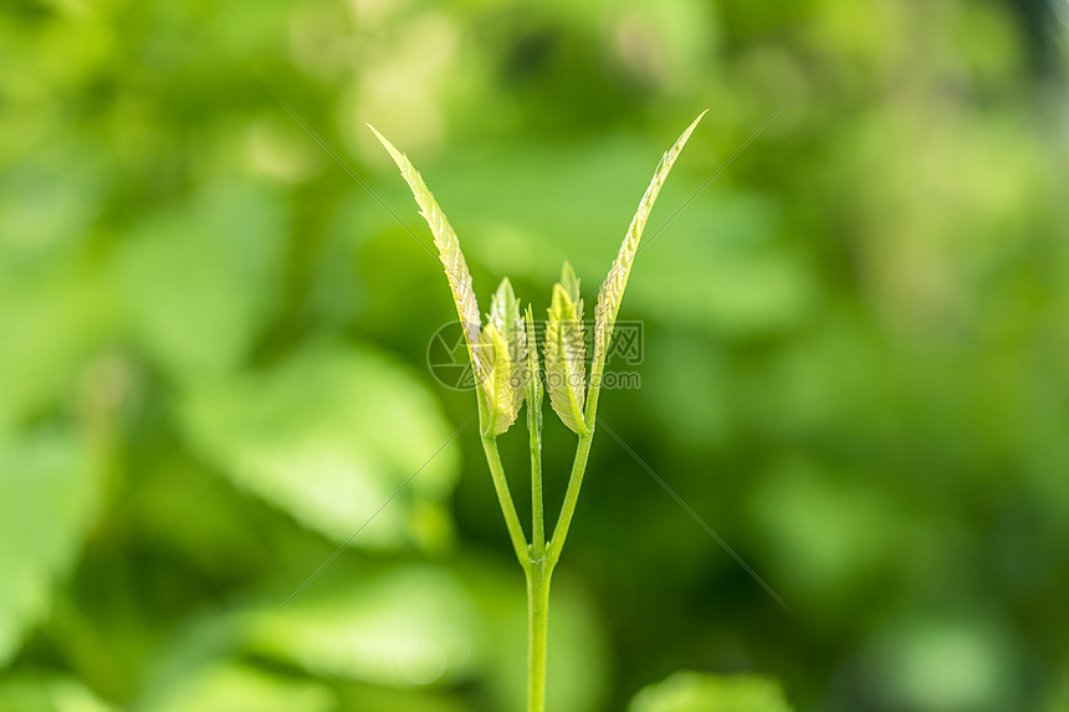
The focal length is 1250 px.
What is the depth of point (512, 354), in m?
0.165
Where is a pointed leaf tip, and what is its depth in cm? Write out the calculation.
Location: (445, 256)
Edges: (371, 124), (487, 375)
Apparent size = √((487 - 371)² + (375 - 124)²) = 277 px
Physical size ≈ 3.6 cm
Distance from the camera = focal length · physical size / apparent size = 1250 · 3.6 / 277 = 16.2 cm
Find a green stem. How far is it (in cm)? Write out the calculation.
Location: (537, 633)
Edges: (535, 711), (541, 559)
Apparent size = √((541 - 535)² + (711 - 559)²) = 152 px
Physical size ≈ 2.1 cm
Distance from the camera = focal length · physical size / apparent size = 1250 · 2.1 / 152 = 17.3 cm
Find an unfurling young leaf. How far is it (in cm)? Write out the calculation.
Location: (628, 254)
Edges: (593, 385), (702, 112)
Apparent size = √((702 - 593)² + (385 - 112)²) = 294 px
Physical size ≈ 3.8 cm
Distance from the camera = focal length · physical size / apparent size = 1250 · 3.8 / 294 = 16.2 cm
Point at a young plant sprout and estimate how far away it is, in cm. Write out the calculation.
Location: (523, 380)
Edges: (538, 708), (683, 132)
Apparent size = √((683 - 538)² + (708 - 132)²) = 594 px
Physical size ≈ 8.0 cm
Distance from the camera = focal length · physical size / apparent size = 1250 · 8.0 / 594 = 16.8 cm
